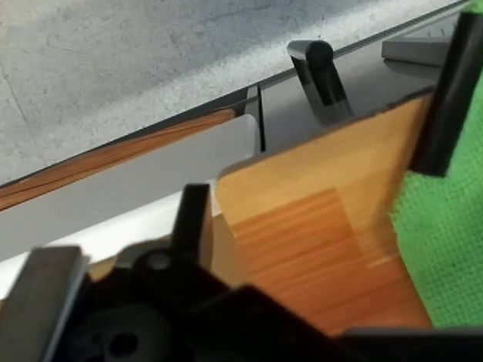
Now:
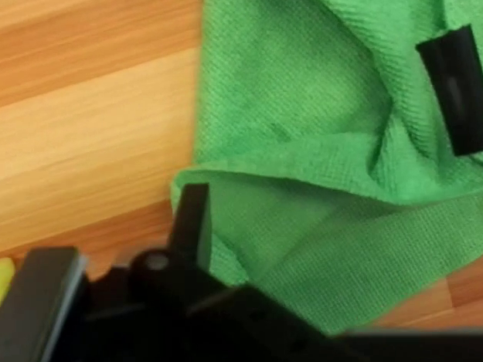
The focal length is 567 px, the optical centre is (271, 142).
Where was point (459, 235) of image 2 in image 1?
out of view
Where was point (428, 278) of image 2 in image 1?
out of view
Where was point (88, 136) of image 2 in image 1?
out of view
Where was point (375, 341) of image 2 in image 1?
on the gripper
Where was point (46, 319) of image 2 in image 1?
on the gripper
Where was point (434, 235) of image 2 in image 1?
out of view
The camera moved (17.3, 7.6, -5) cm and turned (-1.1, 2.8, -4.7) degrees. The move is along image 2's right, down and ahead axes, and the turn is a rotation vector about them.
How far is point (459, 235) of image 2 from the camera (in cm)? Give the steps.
Same point in image 1: out of view, so can't triangulate
Estimated depth: about 26.0 cm
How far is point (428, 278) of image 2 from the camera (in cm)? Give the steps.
Same point in image 1: out of view, so can't triangulate
Estimated depth: about 26.3 cm
